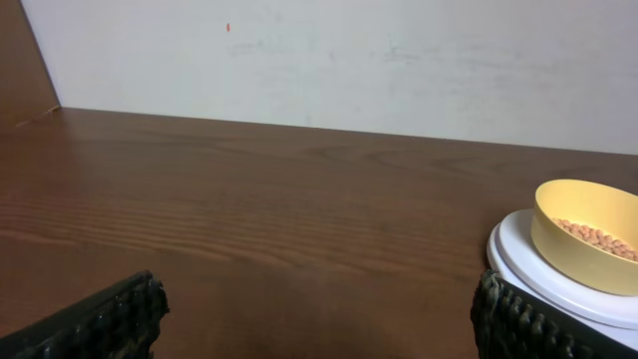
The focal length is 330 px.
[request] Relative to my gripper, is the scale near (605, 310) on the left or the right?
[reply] Right, that's it.
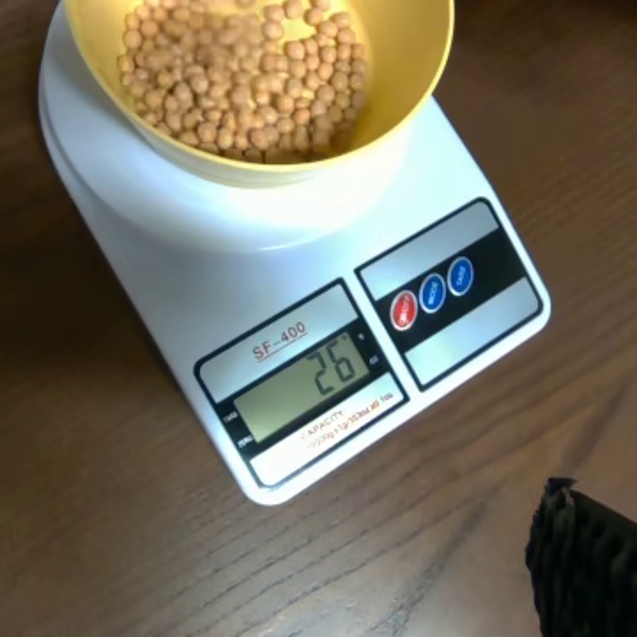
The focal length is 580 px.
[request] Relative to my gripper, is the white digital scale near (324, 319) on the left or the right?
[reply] Right, that's it.
